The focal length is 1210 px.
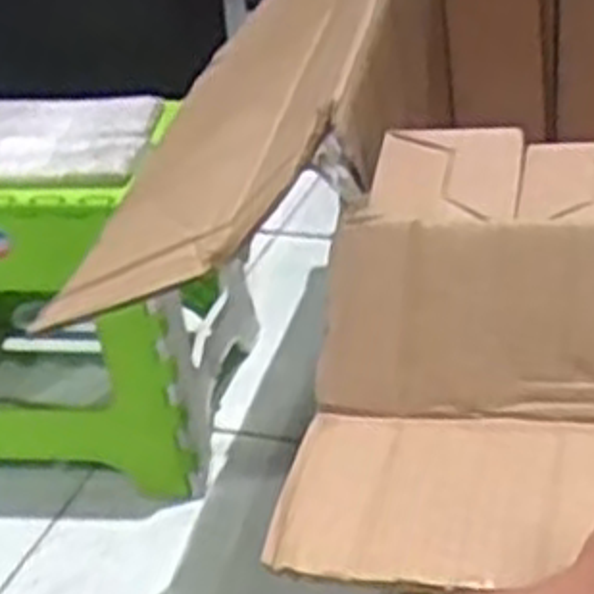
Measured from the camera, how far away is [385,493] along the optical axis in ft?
1.57

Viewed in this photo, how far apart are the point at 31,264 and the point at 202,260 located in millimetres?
387

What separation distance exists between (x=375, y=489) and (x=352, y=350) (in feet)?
0.25

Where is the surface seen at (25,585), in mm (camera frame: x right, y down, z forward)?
(-204, 218, 935)

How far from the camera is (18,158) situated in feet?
3.20

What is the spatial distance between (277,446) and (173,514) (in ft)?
0.43

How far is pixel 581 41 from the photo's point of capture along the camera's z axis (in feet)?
3.33

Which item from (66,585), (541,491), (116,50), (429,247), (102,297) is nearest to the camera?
(541,491)

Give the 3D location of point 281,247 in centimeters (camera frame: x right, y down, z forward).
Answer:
(-1.7, -5.7, 137.6)

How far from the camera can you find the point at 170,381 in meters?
0.98

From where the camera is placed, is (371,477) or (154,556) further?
(154,556)

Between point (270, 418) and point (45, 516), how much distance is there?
0.880 feet

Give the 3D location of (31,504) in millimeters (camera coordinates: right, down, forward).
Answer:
(-221, 174, 1037)

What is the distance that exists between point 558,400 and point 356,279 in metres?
0.11

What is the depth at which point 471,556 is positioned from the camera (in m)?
0.45

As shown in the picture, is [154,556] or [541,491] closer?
[541,491]

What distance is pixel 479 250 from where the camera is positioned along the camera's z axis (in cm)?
54.2

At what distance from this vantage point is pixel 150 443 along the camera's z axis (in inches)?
39.65

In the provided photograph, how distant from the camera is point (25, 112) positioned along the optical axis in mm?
1080

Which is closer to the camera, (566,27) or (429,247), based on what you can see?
(429,247)

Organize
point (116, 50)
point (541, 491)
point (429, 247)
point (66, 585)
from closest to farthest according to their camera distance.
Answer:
point (541, 491) < point (429, 247) < point (66, 585) < point (116, 50)

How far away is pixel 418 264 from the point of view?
54.8 cm

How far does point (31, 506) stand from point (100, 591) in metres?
0.14
